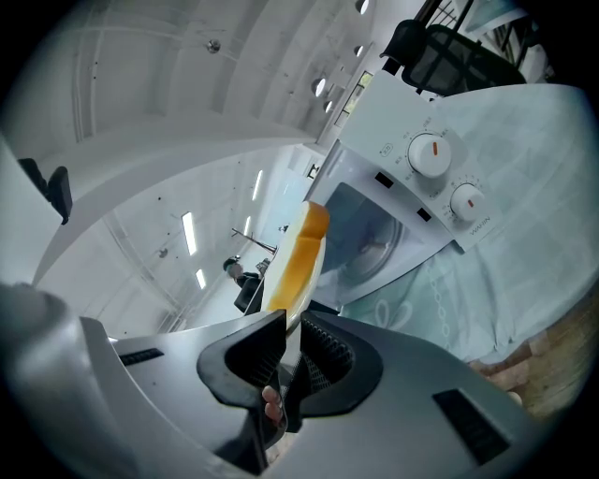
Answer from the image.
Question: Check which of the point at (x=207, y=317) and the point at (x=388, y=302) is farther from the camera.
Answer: The point at (x=207, y=317).

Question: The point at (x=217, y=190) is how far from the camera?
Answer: Approx. 3.44 m.

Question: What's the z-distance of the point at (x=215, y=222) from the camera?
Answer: Approx. 3.95 m.

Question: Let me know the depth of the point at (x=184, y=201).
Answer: Approx. 2.59 m.

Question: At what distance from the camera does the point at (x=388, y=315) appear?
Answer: Approx. 0.22 m.

